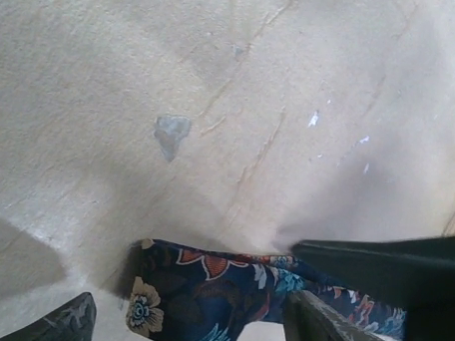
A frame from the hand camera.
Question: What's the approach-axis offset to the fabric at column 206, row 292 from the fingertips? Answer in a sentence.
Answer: Looking down the gripper's axis, the fingertips are behind the fabric at column 206, row 292 by 0.007 meters.

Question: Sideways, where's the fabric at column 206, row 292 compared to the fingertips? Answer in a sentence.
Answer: To line the gripper up with the fabric at column 206, row 292, it needs to move 0.003 meters to the right.

